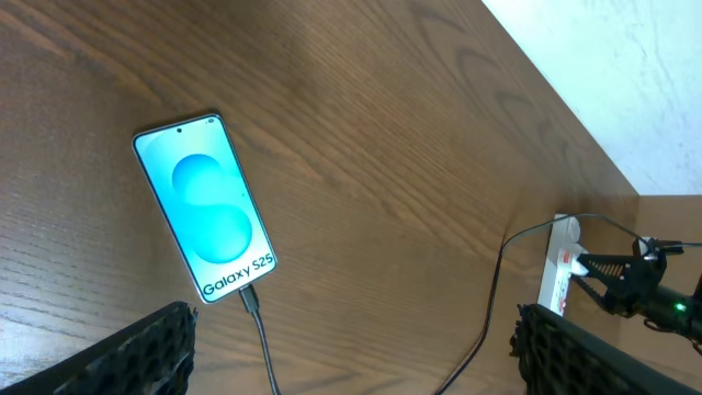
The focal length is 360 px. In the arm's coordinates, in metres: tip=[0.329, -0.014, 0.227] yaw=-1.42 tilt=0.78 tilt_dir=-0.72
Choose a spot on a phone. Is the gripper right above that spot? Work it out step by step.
Phone: at (187, 155)
Where the gripper would land: (172, 241)
Error right in the image ≈ 0.007 m
Error up in the image ≈ 0.068 m
Image right, in the arm's axes = (cos(yaw), sin(yaw)) = (cos(-1.42), sin(-1.42)) = (0.150, -0.989)
Image up, in the arm's axes = (-sin(yaw), cos(yaw)) = (0.989, 0.150)
Move = error right × image right + error up × image up = 0.007 × (0.150, -0.989) + 0.068 × (0.989, 0.150) = (0.068, 0.003) m
Target = tip + move = (0.329, -0.014) + (0.068, 0.003) = (0.397, -0.011) m
Length of the move = √(0.068² + 0.003²) = 0.068 m
Lined up (within 0.02 m)? 0.068 ≥ 0.02, so no
